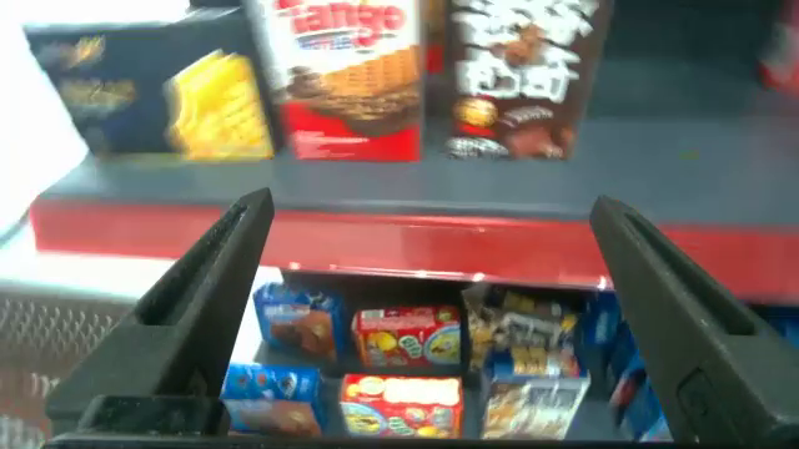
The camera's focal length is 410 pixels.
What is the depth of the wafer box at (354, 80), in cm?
28.0
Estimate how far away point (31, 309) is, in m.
0.299
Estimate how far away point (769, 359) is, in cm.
7.2
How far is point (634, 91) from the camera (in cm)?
39.0
